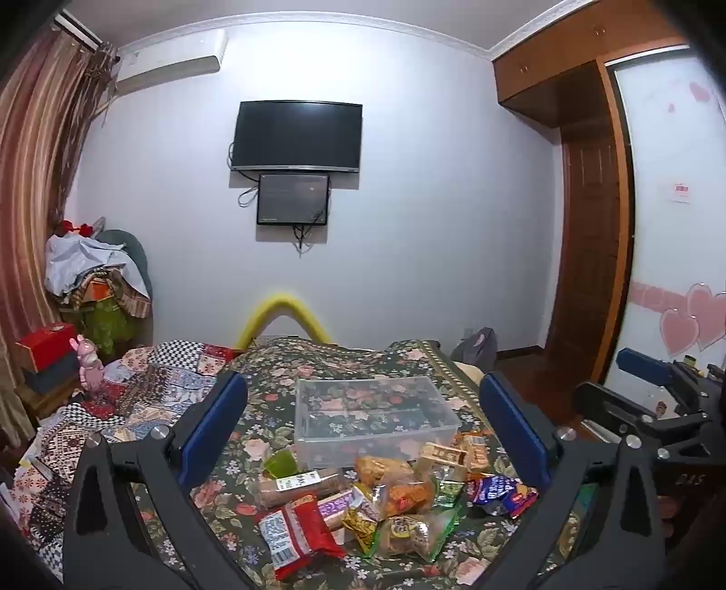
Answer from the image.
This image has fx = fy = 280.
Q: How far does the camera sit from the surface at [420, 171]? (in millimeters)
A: 1600
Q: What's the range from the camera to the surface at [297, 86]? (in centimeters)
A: 132.2
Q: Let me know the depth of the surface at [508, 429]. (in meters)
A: 0.082
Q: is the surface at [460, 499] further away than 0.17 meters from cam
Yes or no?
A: Yes.
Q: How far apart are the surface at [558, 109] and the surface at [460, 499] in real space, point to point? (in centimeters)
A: 238.6
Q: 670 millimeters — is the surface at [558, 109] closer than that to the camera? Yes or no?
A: No.
